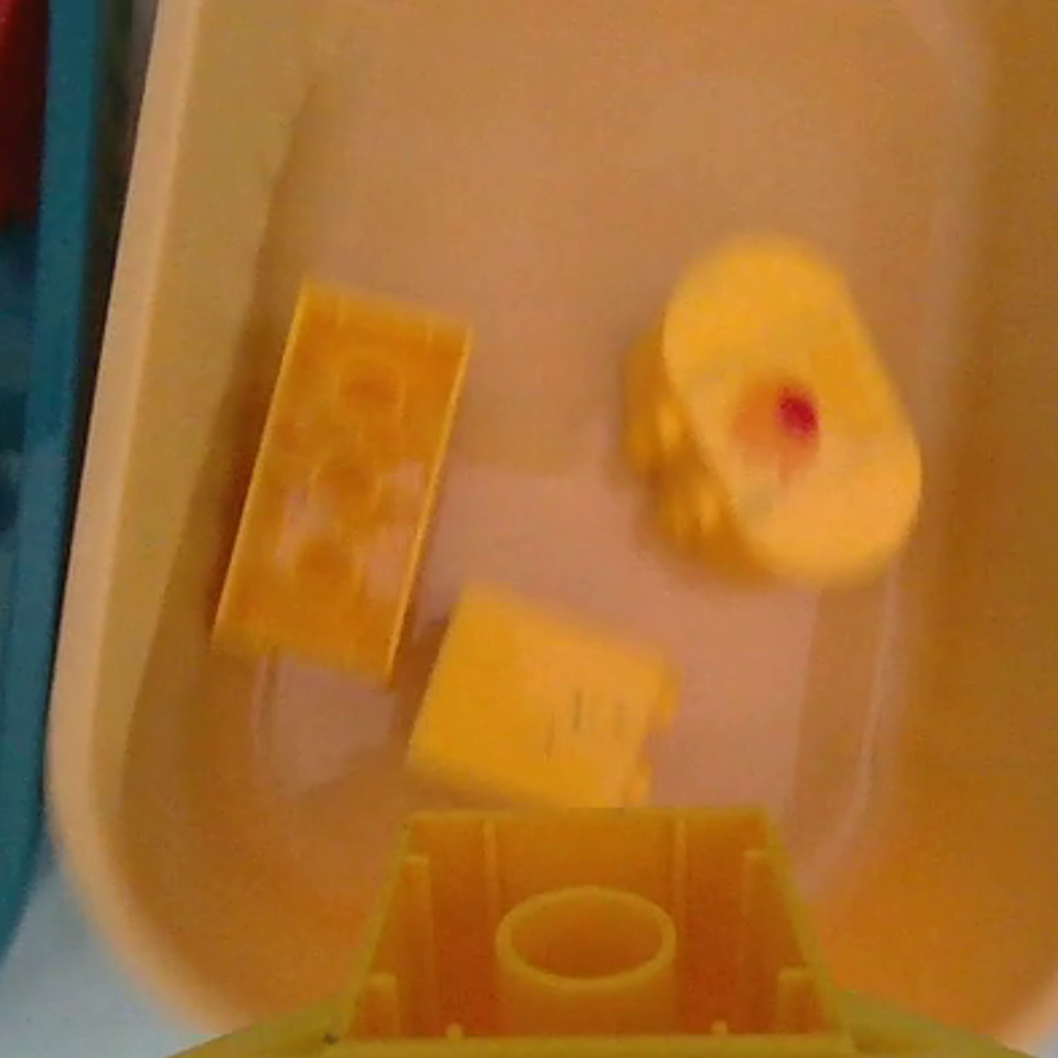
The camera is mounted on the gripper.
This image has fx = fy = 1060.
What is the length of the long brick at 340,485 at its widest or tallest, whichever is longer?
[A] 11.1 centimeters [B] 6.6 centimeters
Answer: [B] 6.6 centimeters
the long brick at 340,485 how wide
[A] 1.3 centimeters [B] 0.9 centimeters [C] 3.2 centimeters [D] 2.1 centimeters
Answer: [C] 3.2 centimeters
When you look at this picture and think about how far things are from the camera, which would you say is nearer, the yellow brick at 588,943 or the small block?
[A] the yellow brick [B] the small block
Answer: [A] the yellow brick
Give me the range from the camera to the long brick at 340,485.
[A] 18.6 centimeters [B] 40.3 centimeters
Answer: [A] 18.6 centimeters
